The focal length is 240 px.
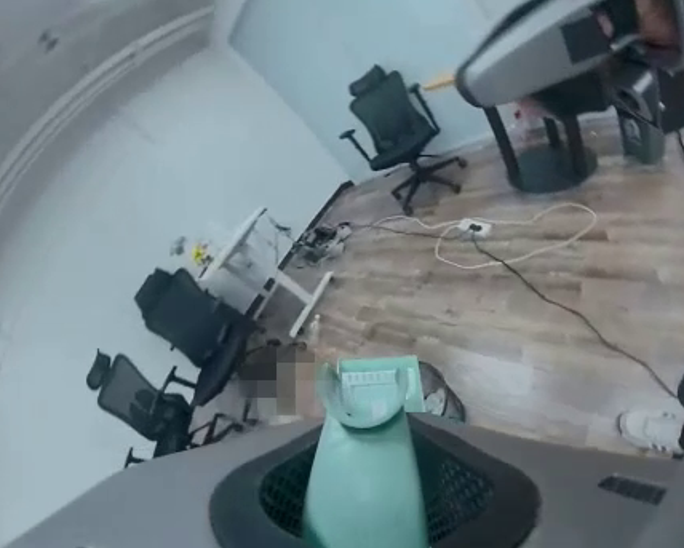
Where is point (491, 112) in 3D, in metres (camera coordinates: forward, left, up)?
(1.050, -0.788, 0.909)

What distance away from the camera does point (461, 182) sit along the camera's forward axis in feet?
5.348

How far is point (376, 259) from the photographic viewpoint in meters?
1.687

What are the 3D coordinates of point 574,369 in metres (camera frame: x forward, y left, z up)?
(0.529, -0.743, -0.297)

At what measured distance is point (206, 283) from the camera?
2.372 metres

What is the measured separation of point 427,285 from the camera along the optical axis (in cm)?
121.2

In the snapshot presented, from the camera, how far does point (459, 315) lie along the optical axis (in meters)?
0.967

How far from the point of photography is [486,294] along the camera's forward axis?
939 millimetres

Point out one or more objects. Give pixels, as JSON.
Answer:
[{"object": "trash can", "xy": [443, 403]}, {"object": "pan", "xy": [369, 384]}]

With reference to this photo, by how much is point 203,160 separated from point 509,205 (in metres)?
2.749

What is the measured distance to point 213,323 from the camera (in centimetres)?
155.1

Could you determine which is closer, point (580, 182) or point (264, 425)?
point (580, 182)

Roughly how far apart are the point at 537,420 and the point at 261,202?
291.8 cm

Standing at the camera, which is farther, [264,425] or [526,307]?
[264,425]

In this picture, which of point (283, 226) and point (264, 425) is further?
point (283, 226)

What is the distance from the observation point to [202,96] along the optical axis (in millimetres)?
2169

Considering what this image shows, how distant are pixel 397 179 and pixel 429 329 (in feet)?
6.127

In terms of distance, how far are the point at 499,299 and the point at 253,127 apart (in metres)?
2.951
